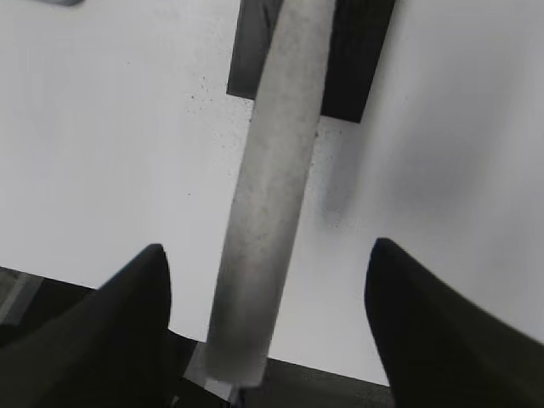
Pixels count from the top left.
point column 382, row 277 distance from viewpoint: 0.106 m
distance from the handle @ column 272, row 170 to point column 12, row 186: 0.250 m
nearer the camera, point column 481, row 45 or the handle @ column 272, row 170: The handle @ column 272, row 170
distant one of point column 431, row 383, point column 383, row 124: Point column 383, row 124
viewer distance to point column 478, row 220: 0.256 m
